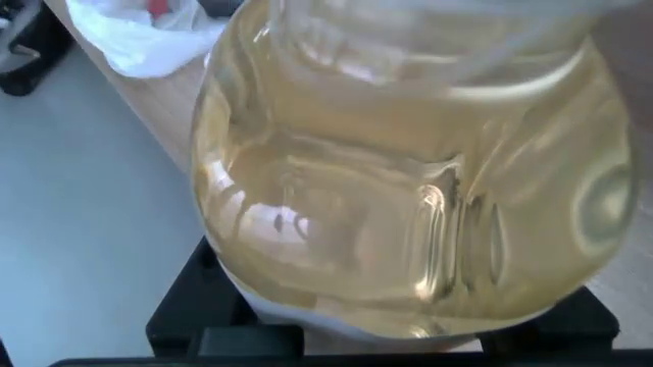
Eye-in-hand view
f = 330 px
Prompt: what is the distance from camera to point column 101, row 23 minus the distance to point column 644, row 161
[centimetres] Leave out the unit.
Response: 16.7

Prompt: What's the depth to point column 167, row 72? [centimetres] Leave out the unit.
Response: 44.6

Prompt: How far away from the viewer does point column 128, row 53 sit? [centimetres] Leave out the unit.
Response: 42.7

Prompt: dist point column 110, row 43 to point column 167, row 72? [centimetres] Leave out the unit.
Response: 7.6

